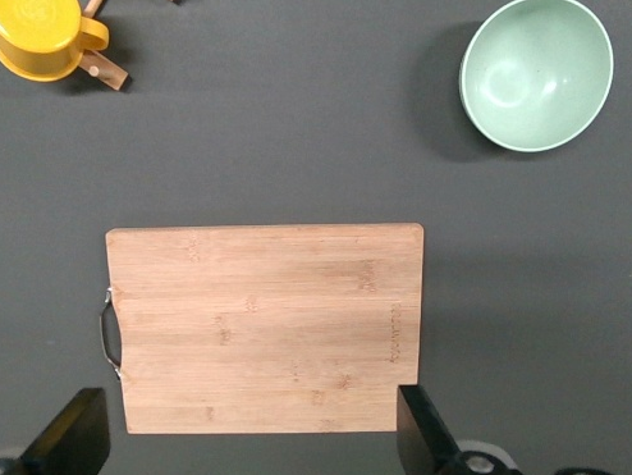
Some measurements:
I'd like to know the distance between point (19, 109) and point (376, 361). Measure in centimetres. 45.8 cm
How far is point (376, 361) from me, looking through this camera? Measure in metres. 0.551 m
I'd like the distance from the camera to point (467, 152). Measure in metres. 0.515 m
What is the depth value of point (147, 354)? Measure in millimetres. 537 mm
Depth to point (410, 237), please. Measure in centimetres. 52.1 cm
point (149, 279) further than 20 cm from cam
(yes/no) yes
